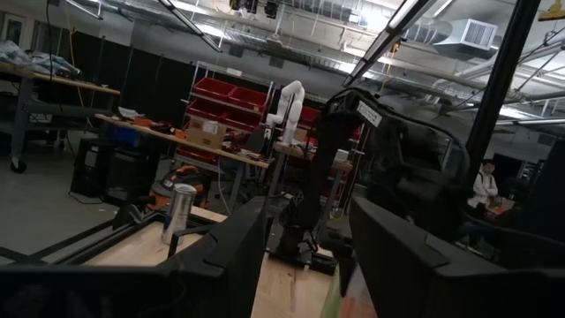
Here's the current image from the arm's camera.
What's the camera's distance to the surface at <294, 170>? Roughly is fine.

about 311 cm

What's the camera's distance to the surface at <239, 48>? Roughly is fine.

about 490 cm

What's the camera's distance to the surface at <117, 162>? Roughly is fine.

about 277 cm

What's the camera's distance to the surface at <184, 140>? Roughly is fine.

about 285 cm

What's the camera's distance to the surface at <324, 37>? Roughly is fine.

about 413 cm

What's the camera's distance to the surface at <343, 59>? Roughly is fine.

about 456 cm

